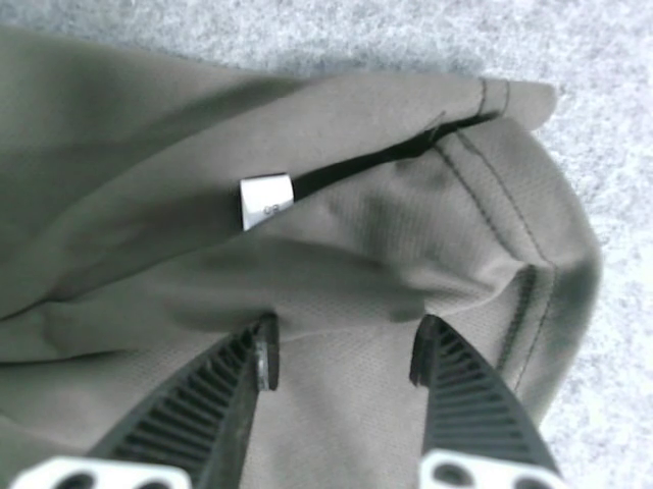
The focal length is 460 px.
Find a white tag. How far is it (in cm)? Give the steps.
Position in the image: (265, 202)
Edges: (241, 204), (292, 199)
Apparent span = √((292 - 241)² + (204 - 199)²) = 51 px
Real span ≈ 1.5 cm
Distance = focal length × real span / apparent span = 460 × 1.5 / 51 = 13.5 cm
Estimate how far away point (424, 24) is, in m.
0.144
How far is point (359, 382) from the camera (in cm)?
13.8
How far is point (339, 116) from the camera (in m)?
0.129
